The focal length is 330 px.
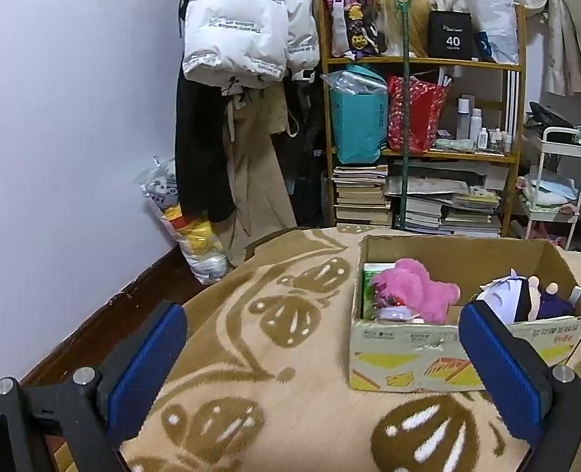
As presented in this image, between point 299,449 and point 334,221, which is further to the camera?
point 334,221

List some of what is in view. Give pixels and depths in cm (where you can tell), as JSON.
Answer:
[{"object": "wall", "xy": [32, 72]}, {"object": "beige patterned blanket", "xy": [285, 439], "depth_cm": 28.4}, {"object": "small white cart", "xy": [558, 185], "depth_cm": 84.6}, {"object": "cardboard box", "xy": [436, 355], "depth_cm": 26.7}, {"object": "wooden shelf", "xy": [423, 61], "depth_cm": 89.3}, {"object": "pink plush toy", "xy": [417, 288], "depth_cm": 32.4}]

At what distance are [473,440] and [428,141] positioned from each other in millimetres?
982

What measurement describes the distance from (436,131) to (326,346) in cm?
93.2

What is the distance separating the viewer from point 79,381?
0.217 feet

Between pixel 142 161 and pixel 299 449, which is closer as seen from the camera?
pixel 299 449

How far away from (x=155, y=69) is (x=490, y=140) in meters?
1.26

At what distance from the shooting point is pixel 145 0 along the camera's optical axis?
0.92 m

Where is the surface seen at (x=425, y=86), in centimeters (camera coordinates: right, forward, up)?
(42.6, 92.6, 47.6)

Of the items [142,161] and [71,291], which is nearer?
[71,291]

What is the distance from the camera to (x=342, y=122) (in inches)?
40.66

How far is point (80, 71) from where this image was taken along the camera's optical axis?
2.615ft

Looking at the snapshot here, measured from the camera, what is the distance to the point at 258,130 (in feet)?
3.55

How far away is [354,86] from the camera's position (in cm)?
96.2

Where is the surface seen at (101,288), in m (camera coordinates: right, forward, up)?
(-0.668, 1.032, -0.196)

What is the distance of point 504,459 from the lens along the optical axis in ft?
0.70

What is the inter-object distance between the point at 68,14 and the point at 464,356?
1.23m

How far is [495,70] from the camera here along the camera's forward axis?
1002mm
